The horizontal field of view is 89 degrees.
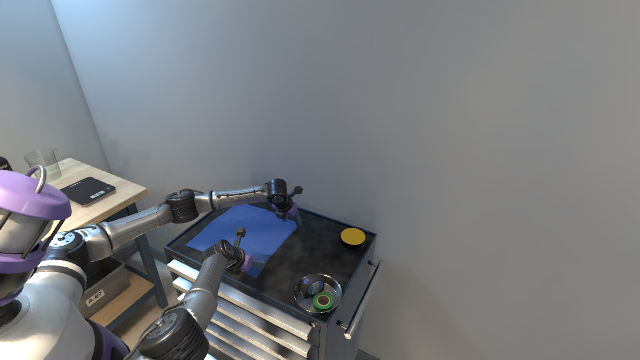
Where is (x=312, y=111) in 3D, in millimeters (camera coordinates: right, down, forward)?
(-28, -259, 1223)

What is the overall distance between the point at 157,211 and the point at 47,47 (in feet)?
4.449

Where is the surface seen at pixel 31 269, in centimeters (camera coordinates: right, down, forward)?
(-49.5, 15.4, 55.6)

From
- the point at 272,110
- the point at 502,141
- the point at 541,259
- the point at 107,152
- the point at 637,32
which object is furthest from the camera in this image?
the point at 107,152

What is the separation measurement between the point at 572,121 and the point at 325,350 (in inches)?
38.09

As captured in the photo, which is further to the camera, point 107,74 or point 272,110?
point 107,74

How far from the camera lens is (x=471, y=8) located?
854 mm

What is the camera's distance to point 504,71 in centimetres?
88.5

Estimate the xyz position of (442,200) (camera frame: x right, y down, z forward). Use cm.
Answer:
(43.4, 7.3, 114.7)

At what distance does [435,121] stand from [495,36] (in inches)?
10.93

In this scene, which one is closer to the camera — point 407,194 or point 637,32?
point 637,32

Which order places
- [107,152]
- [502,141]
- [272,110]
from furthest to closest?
1. [107,152]
2. [272,110]
3. [502,141]

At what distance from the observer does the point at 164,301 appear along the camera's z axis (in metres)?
2.057

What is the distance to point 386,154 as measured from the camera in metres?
1.164

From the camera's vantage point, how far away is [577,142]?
0.883m

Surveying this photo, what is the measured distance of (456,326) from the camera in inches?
54.70

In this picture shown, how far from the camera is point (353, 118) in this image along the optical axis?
115.8cm

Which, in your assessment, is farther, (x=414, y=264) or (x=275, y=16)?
(x=414, y=264)

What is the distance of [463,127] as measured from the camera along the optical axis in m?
1.001

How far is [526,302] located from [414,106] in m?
0.830

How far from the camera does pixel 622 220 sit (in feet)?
3.018

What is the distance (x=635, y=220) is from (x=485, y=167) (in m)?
0.407

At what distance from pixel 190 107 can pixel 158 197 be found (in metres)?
0.789
